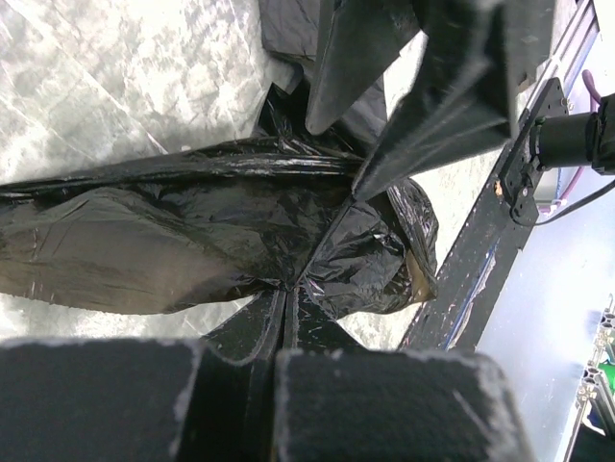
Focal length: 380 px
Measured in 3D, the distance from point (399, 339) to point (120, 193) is 0.273 m.
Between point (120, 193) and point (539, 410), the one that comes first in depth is point (120, 193).
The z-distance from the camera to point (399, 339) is 0.350 m.
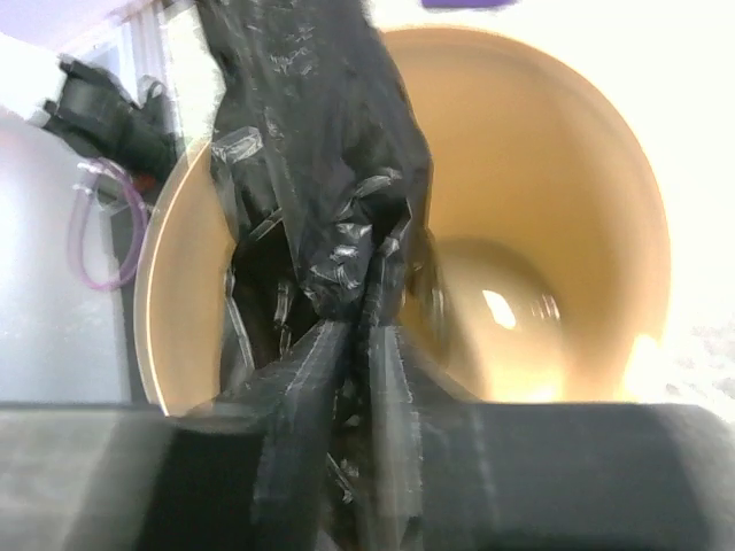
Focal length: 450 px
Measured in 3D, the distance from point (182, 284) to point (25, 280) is 0.545 m.
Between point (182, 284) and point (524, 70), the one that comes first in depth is point (524, 70).
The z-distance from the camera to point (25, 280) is 0.625 m.
